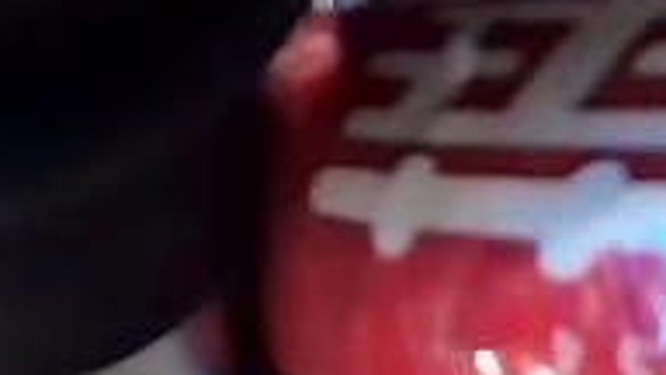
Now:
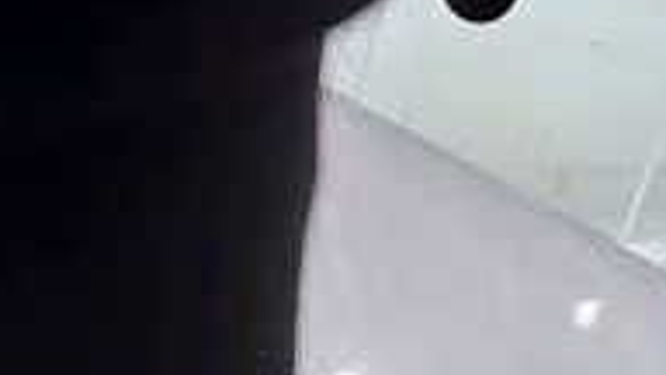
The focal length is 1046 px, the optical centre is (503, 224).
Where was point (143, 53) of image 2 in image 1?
on the gripper
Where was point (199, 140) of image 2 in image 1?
on the gripper
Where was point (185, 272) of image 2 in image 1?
on the gripper
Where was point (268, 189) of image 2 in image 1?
on the gripper
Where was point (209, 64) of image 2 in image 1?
on the gripper
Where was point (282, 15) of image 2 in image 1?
on the gripper
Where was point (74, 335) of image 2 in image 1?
on the gripper
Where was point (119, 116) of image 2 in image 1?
on the gripper
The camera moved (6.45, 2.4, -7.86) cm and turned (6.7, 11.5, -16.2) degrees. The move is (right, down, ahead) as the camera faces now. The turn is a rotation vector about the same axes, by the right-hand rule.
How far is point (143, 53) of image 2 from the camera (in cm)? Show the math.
In image 1: it moves with the camera, so can't triangulate
Depth ≈ 5.6 cm
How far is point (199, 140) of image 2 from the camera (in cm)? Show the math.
In image 1: it moves with the camera, so can't triangulate
Depth ≈ 6.1 cm
